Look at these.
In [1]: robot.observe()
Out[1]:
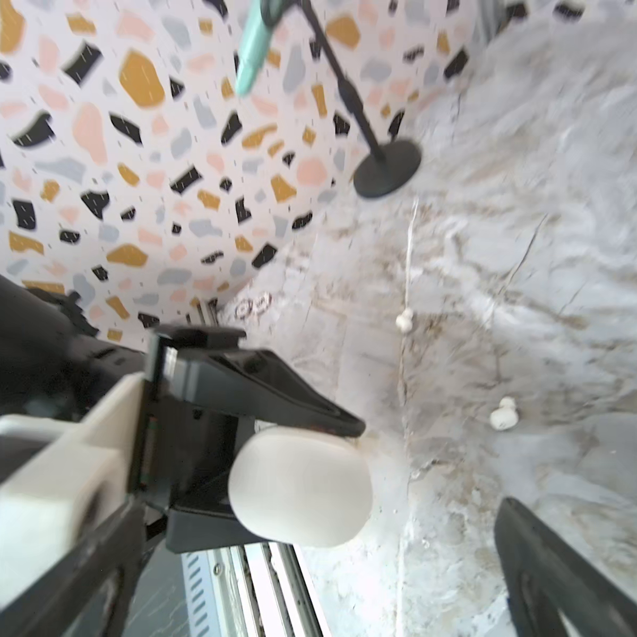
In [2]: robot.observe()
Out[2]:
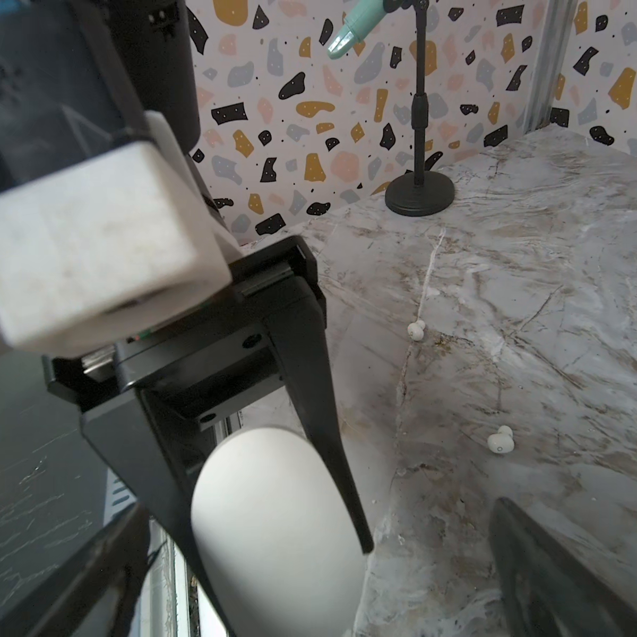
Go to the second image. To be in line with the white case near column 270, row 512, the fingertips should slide 1.4 centimetres left.
